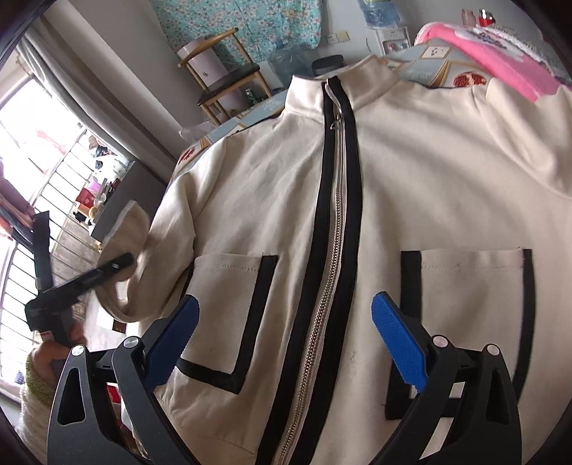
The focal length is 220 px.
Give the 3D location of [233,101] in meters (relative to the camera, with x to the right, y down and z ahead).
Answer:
(-0.387, -1.053, 1.450)

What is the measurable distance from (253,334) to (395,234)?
13.7 cm

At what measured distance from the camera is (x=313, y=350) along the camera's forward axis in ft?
0.449

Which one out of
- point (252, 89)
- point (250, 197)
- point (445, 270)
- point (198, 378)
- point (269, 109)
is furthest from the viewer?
point (252, 89)

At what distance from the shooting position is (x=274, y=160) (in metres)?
0.275

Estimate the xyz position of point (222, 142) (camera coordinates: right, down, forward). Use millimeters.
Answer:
(-104, -159, 338)

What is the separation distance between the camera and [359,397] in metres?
0.108

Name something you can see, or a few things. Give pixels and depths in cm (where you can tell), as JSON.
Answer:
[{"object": "pink blanket", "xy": [501, 57]}, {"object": "cream jacket", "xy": [440, 172], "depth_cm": 15.8}, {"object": "black-edged zipper", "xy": [333, 222], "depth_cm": 18.9}]

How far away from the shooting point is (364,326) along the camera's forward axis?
0.132m

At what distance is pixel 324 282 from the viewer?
0.539ft

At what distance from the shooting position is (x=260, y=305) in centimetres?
17.7

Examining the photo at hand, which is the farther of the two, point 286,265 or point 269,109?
point 269,109

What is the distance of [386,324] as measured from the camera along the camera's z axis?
90mm

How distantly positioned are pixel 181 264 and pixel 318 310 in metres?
0.170

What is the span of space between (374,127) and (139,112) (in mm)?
1673

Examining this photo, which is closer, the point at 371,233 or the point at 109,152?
the point at 371,233

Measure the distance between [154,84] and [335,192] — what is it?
159.9 cm

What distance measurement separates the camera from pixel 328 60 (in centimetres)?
112.7
